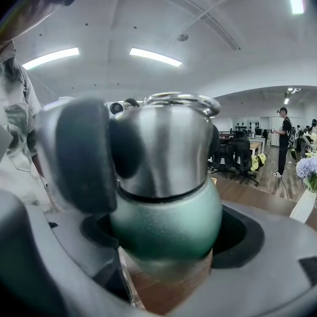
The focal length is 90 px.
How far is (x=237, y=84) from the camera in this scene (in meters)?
1.482

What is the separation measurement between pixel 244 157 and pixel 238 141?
1.086 feet

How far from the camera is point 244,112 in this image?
4.084 meters

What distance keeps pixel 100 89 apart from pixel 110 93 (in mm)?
520

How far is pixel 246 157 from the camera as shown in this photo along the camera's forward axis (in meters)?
1.263

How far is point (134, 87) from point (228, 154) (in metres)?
5.039

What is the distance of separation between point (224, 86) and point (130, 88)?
4.269 m

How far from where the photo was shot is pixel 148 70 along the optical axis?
276.9 centimetres

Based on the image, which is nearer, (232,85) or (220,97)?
(232,85)

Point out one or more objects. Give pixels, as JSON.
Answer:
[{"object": "travel cup", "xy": [166, 214]}]

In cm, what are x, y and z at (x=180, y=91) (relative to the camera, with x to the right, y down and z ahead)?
(81.1, -272.8, 322.2)

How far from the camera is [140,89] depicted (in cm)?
428.1

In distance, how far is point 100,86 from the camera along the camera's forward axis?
3403 millimetres

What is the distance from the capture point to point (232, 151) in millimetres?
1528

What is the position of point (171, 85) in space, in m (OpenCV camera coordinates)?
(0.510, -3.155, 3.401)

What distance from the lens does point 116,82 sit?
10.909 feet

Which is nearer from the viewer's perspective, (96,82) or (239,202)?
(239,202)

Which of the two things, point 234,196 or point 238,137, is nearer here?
point 234,196
